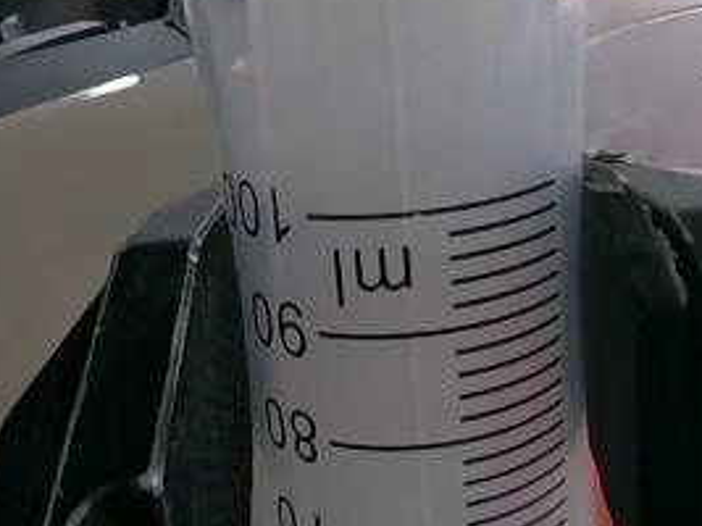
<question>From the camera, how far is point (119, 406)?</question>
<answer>6.9 cm.</answer>
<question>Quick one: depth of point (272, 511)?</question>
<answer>9.6 cm.</answer>
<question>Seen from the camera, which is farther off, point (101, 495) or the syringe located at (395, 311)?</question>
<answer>The syringe located at (395, 311).</answer>
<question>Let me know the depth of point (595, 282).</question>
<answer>8.6 cm.</answer>
